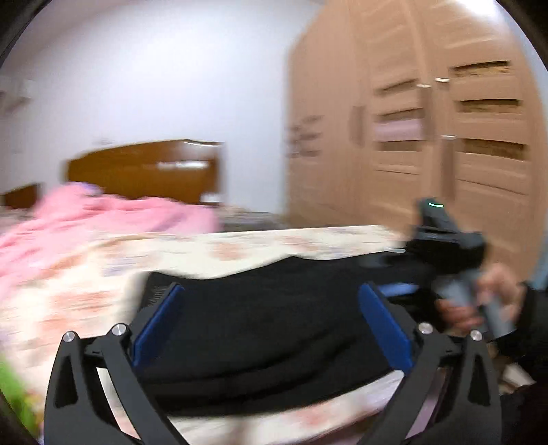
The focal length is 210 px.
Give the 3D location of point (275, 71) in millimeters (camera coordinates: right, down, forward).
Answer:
(26, -1576, 1744)

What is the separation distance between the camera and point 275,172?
2.024 m

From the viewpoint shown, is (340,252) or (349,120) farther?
(349,120)

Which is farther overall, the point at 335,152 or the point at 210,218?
the point at 210,218

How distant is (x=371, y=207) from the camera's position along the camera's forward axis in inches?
33.24

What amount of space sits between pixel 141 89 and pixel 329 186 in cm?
202.4

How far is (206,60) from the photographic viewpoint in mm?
1555

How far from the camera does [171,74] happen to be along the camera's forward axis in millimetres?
1518

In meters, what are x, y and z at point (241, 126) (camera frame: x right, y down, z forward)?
(-0.302, -0.938, 1.832)

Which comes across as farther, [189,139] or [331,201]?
[189,139]

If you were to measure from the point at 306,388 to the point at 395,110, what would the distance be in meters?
0.874

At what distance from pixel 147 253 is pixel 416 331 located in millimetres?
566

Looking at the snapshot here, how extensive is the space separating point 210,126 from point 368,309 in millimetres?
2031

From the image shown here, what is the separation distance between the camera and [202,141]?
1.778m

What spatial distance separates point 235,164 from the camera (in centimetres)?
191.3

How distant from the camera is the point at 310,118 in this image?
135.3 centimetres

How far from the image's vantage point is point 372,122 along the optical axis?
771mm
